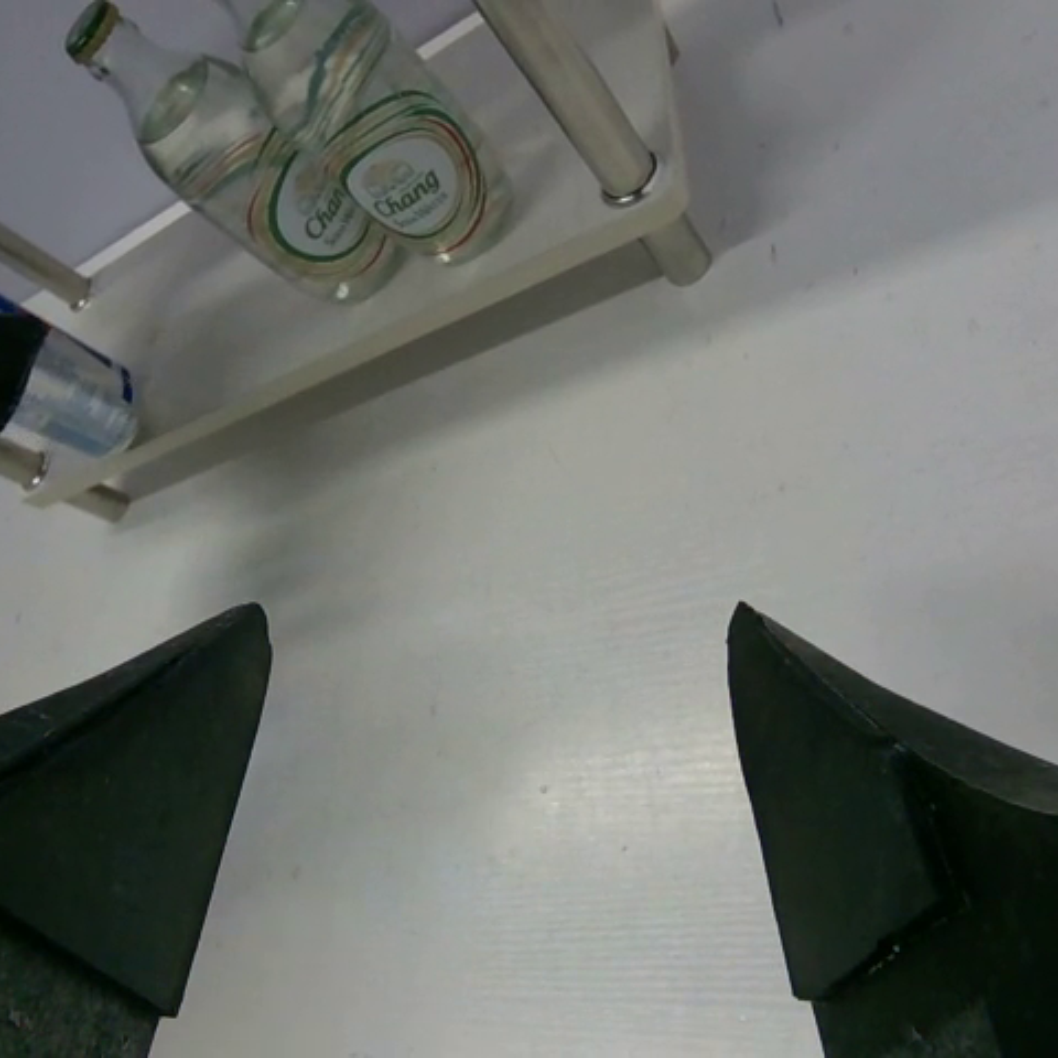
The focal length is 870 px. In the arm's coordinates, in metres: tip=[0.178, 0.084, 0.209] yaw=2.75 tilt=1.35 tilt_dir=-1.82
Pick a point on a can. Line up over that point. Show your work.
Can: at (78, 397)
Where the gripper would land: (832, 783)
Offset right in the picture ~ -0.354 m
Offset up in the picture ~ 0.222 m
Picture right, in the arm's axes = (cos(yaw), sin(yaw)) = (cos(2.75), sin(2.75)) = (-0.924, 0.382)
Picture up, in the arm's axes = (-sin(yaw), cos(yaw)) = (-0.382, -0.924)
Move = offset right * picture right + offset up * picture up = -0.354 * (-0.924, 0.382) + 0.222 * (-0.382, -0.924) = (0.242, -0.340) m
Goal = tip + move = (0.178, 0.084) + (0.242, -0.340) = (0.420, -0.256) m
Length of the move = sqrt(0.242**2 + (-0.340)**2) = 0.417 m
Lined up to begin with (within 0.02 m)? 0.417 >= 0.02, so no
